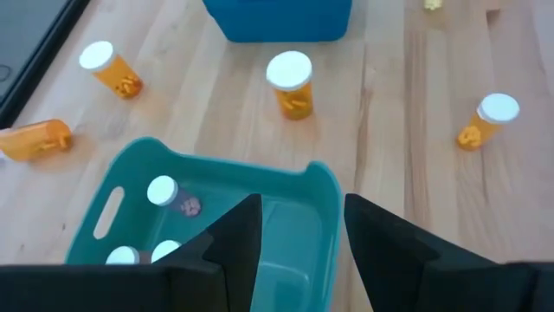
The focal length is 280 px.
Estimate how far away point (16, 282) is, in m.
0.036
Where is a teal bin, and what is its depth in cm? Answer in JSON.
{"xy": [300, 194], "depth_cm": 27.0}
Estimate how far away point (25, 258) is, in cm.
31.2
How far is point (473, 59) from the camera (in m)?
0.317
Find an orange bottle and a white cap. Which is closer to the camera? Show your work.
Orange bottle: pixel (29, 142), depth ~ 34.2 cm
White cap: pixel (289, 68), depth ~ 27.3 cm
Compare the depths: 27.3 < 34.2
Closer: white cap
